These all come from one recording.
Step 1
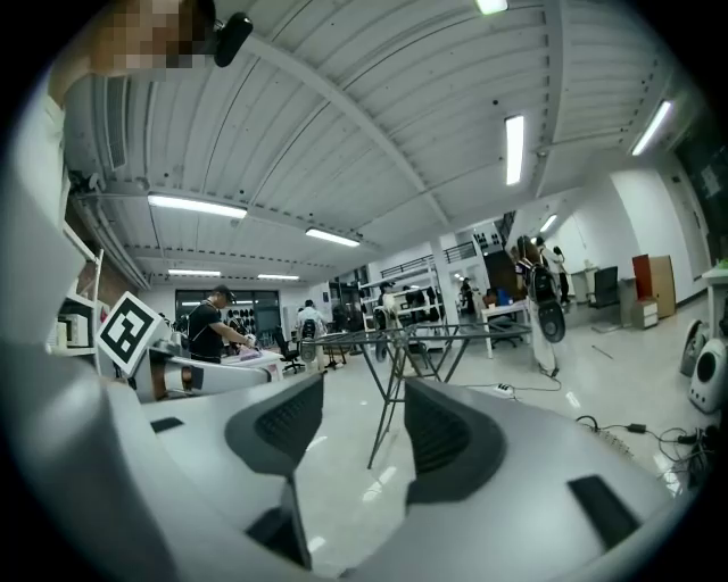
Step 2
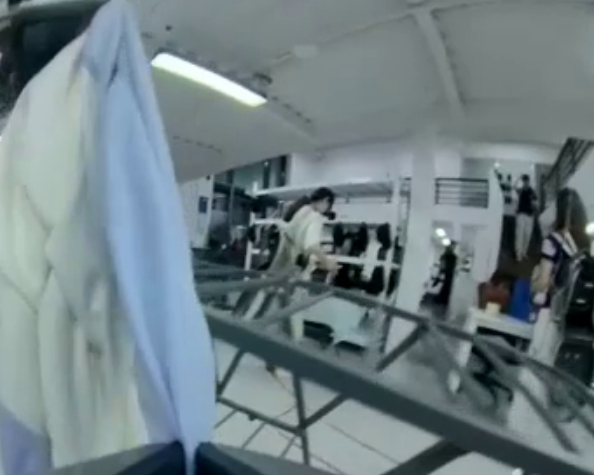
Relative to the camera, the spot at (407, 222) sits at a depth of 319 cm.
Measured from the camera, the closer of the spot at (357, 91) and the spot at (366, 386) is the spot at (366, 386).
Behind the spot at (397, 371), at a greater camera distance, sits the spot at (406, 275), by 61 cm.
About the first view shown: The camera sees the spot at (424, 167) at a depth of 200 cm.
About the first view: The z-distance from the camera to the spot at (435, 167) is 200 cm.
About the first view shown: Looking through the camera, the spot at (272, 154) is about 143 cm away.
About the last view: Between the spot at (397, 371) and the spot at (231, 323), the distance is 285 cm.
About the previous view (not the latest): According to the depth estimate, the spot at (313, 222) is 299 cm from the camera.
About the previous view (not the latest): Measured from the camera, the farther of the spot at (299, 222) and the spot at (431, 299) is the spot at (431, 299).
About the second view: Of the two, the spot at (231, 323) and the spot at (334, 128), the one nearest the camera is the spot at (231, 323).
